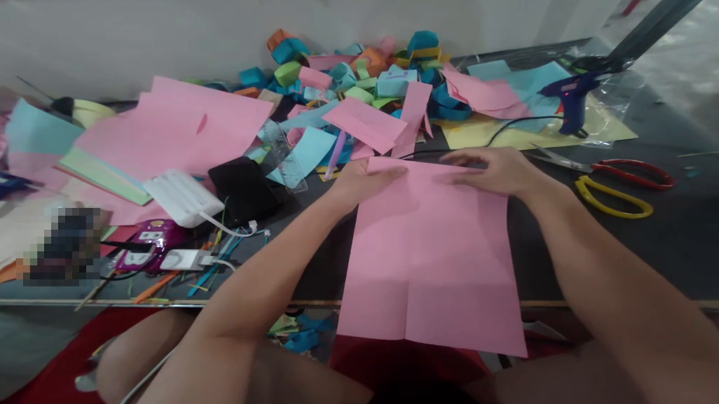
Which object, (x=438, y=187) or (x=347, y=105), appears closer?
(x=438, y=187)

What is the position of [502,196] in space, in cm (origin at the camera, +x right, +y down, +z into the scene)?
(20.5, -0.9, 31.1)

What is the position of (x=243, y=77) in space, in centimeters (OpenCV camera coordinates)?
(-25.5, -36.1, 52.8)

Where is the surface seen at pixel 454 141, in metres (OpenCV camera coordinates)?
(0.171, -0.143, 0.404)

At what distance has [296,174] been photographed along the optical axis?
40.2 cm

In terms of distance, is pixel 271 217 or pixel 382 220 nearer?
pixel 382 220

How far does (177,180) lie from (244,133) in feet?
0.555

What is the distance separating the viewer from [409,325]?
9.75 inches

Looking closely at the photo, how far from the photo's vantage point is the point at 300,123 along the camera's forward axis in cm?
44.0

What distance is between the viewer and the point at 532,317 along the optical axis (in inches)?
23.12

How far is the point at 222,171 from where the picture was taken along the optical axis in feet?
1.340

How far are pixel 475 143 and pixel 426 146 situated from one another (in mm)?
84

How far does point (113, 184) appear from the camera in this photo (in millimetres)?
441

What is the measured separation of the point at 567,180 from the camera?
1.075 ft

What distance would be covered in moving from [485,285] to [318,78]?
51.0 cm

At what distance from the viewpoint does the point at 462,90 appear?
42.3 centimetres

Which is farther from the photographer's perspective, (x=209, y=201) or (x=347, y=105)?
(x=347, y=105)

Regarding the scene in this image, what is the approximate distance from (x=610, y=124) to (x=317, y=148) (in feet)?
1.659

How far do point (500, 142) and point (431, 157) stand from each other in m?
0.126

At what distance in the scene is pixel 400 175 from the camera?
0.978 ft

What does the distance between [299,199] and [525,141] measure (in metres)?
0.410
